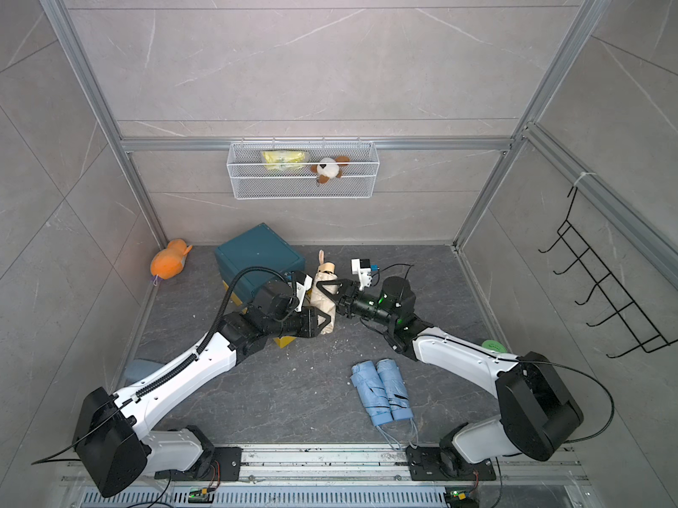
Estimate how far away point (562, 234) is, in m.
0.789
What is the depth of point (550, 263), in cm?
85.5
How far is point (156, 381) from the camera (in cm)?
45.2
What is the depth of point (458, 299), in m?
1.066
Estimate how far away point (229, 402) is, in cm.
85.0
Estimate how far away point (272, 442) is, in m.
0.789
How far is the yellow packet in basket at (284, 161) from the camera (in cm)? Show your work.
Real size ≈ 12.7 cm
Endpoints: (262, 161), (307, 161)
Size in the image = 307 - 262 = 45 px
Focal length ≈ 310 px
Distance = focal length · real size / size in the image = 310 · 12.7 / 45 = 87.5 cm
